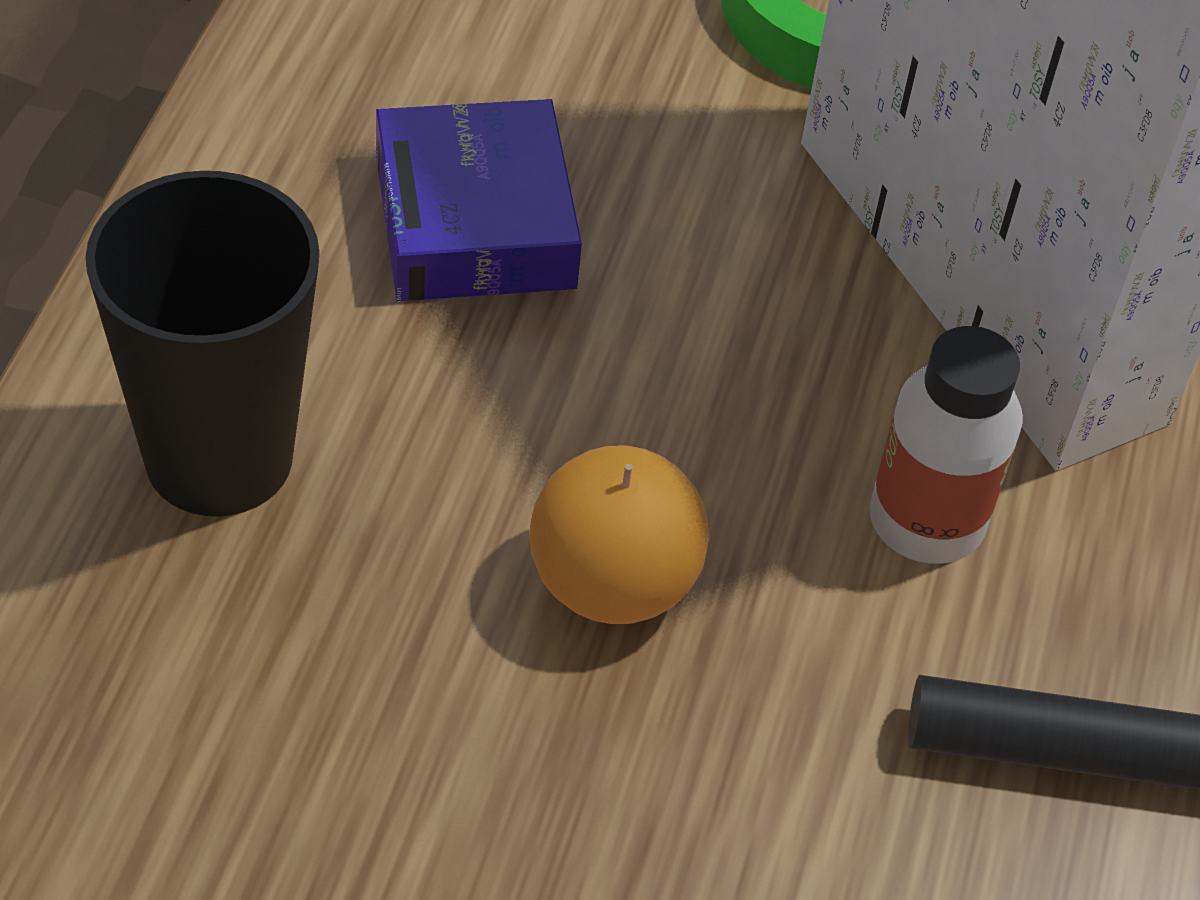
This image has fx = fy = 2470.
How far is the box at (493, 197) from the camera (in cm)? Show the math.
Real size ≈ 7.1 cm
Endpoints: (383, 205), (570, 192)
Size in the image = √((570 - 383)² + (205 - 192)²) = 187 px
Distance from the camera = focal length · real size / size in the image = 2470 · 7.1 / 187 = 93.8 cm
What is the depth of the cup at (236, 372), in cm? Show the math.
Real size ≈ 12.2 cm
Endpoints: (177, 173), (273, 495)
Size in the image = √((273 - 177)² + (495 - 173)²) = 336 px
Distance from the camera = focal length · real size / size in the image = 2470 · 12.2 / 336 = 89.7 cm
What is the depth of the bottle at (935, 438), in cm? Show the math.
Real size ≈ 4.2 cm
Endpoints: (891, 424), (1008, 463)
Size in the image = √((1008 - 891)² + (463 - 424)²) = 123 px
Distance from the camera = focal length · real size / size in the image = 2470 · 4.2 / 123 = 84.3 cm
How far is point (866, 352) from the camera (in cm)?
94.0
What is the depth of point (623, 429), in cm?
90.9
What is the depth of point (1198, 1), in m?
0.741
